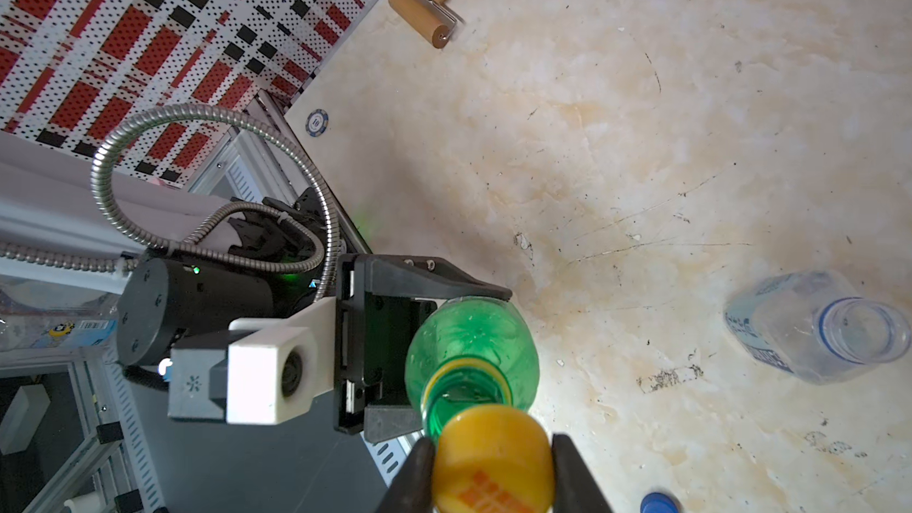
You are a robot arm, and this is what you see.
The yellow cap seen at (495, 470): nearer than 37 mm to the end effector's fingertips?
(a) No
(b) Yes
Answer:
b
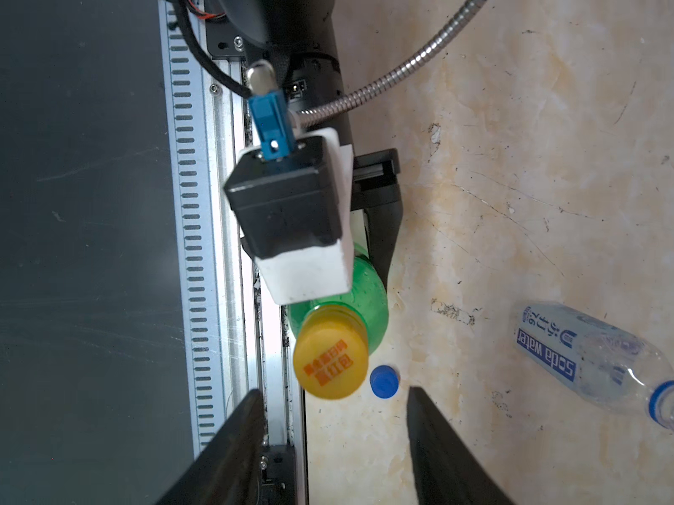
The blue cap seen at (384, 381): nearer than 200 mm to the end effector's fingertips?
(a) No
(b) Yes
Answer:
a
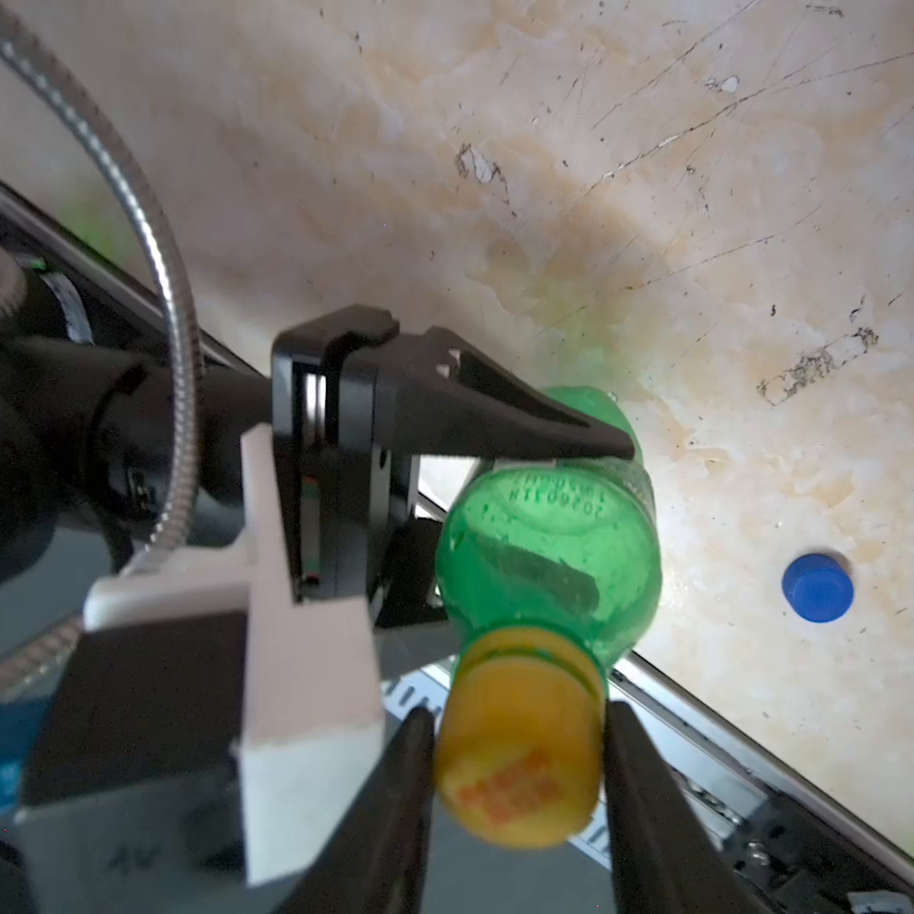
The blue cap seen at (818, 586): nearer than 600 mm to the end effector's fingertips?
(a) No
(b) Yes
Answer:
b
